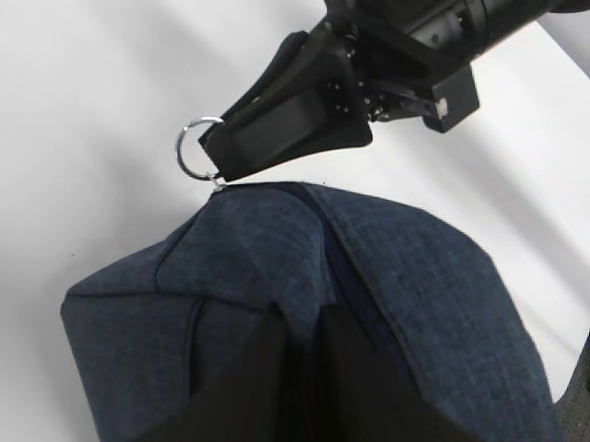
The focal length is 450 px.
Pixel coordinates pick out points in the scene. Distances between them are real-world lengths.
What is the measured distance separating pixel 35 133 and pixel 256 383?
290 mm

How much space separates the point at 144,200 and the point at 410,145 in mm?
246

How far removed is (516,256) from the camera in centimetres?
42.6

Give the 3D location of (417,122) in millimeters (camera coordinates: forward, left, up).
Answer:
(438, -118, 80)

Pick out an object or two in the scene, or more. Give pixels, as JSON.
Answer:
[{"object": "bag", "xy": [415, 295]}]

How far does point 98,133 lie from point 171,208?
73mm

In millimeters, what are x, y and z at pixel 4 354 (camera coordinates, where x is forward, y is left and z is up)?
(256, 163, -83)

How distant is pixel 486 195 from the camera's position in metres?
0.439

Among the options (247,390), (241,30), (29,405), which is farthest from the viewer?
(241,30)

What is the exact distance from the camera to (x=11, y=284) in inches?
10.60

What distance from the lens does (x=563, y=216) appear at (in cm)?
46.7

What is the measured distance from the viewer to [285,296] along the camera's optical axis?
0.100m

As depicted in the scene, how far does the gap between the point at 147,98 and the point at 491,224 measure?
0.323 meters

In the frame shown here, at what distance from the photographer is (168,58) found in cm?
36.3

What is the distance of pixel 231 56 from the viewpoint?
38.6cm

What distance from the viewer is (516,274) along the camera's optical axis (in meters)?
0.418

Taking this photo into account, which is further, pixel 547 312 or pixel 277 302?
pixel 547 312

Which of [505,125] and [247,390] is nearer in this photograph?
[247,390]
